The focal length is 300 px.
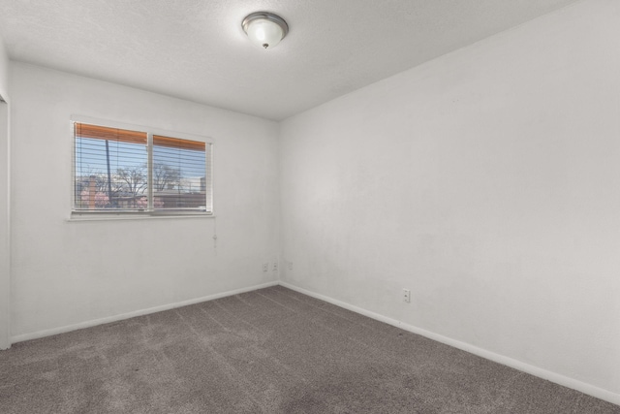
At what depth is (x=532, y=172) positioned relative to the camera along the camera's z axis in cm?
213

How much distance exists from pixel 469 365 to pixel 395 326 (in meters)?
0.80

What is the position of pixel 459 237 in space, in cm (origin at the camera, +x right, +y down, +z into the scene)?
(128, 26, 253)

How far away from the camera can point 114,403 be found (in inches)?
72.7

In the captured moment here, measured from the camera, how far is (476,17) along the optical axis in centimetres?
211

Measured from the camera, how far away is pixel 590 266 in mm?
1912

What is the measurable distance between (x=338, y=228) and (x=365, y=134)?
1.15 meters

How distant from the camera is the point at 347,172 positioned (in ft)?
11.5

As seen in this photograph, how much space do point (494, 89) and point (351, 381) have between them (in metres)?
2.44

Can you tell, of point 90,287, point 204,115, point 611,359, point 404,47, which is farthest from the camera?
point 204,115

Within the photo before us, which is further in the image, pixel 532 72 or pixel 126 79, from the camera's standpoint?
pixel 126 79

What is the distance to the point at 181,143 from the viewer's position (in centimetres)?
366

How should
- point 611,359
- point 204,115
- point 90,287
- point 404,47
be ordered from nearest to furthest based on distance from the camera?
point 611,359
point 404,47
point 90,287
point 204,115

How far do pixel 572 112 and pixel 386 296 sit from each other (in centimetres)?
214

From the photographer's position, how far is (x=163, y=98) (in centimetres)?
347

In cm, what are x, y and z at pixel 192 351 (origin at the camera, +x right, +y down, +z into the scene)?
(-99, 122, 249)

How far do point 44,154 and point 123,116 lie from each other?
2.64ft

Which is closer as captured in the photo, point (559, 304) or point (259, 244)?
point (559, 304)

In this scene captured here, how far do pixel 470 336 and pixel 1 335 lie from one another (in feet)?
12.9

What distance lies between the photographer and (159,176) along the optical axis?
3.51 m

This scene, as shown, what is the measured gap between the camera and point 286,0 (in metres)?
1.91

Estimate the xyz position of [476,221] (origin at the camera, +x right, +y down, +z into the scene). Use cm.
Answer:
(137, 12, 243)

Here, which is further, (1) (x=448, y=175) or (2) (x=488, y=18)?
(1) (x=448, y=175)
